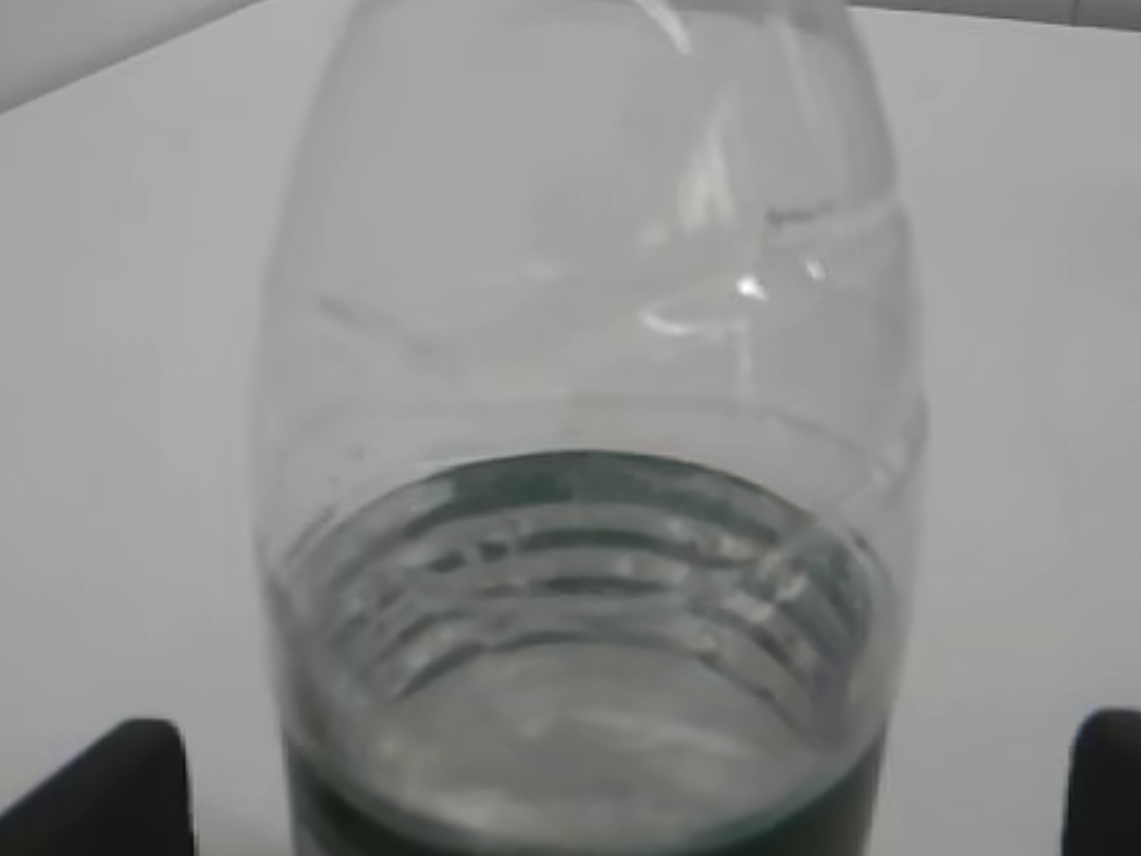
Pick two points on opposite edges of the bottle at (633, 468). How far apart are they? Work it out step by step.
Physical span ≈ 14.1 cm
Endpoints: (256, 468), (918, 468)
Apparent span = 918 - 256 = 662 px
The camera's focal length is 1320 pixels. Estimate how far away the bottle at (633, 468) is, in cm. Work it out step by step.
Depth = focal length · physical span / apparent span = 1320 · 14.1 / 662 = 28.1 cm
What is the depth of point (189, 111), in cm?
49.5
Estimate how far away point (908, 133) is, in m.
0.487
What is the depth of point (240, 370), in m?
0.317
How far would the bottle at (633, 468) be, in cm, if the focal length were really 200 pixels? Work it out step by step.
Depth = focal length · physical span / apparent span = 200 · 14.1 / 662 = 4.3 cm
